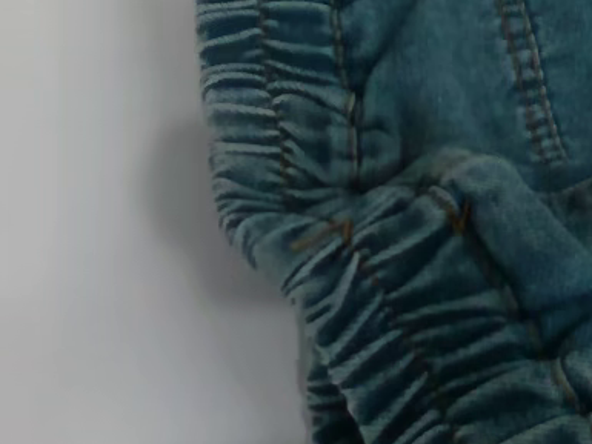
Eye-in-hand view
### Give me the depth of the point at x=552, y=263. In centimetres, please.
The depth is 22.8 centimeters.

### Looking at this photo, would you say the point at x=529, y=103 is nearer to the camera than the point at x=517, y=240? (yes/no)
no

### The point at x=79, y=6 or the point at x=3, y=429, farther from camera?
The point at x=79, y=6 is the farther one.

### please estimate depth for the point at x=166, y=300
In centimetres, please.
26.0 centimeters.

